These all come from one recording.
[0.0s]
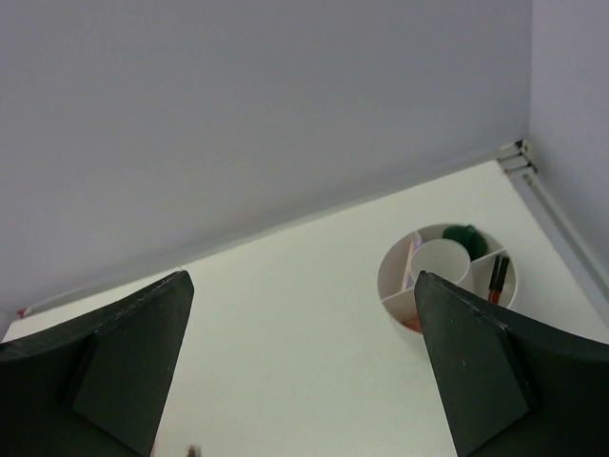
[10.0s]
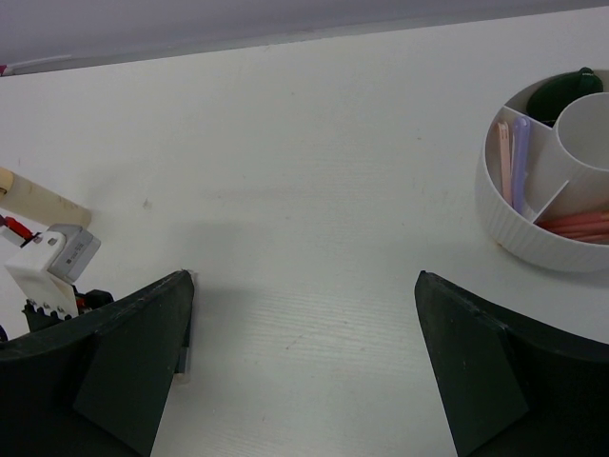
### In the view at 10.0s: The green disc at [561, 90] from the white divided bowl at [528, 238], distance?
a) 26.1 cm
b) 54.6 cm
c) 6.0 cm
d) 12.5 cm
d

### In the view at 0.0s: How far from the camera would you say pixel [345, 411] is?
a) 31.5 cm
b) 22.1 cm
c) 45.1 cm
c

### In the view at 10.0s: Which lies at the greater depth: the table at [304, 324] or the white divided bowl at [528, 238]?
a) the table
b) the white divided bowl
a

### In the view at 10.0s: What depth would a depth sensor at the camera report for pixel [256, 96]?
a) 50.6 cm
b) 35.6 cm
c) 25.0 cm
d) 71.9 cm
a

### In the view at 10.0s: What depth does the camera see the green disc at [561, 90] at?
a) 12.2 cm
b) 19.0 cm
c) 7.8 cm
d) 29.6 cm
d

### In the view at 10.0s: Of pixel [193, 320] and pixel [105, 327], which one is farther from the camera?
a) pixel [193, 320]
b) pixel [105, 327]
a

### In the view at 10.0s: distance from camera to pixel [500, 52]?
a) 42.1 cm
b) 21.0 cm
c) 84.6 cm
a

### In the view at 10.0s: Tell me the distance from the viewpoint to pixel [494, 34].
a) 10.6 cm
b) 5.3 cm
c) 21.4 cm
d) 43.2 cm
d

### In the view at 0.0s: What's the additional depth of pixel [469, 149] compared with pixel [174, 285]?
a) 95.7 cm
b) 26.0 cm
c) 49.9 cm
c

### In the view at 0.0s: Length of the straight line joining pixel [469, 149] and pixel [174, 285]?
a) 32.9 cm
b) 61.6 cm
b

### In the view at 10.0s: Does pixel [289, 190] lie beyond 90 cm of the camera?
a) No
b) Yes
a

